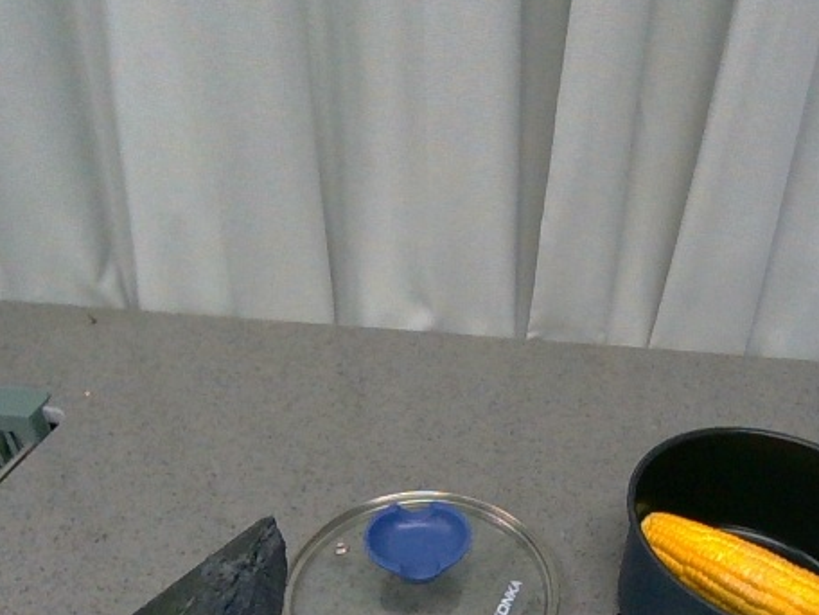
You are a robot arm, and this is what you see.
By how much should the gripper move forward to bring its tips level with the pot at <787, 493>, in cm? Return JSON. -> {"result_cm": 30.1}
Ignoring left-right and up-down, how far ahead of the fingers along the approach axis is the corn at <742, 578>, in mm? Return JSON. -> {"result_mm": 207}
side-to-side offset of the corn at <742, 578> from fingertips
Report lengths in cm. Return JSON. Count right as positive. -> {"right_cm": 11.3}
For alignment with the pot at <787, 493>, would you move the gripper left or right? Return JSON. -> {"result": "right"}
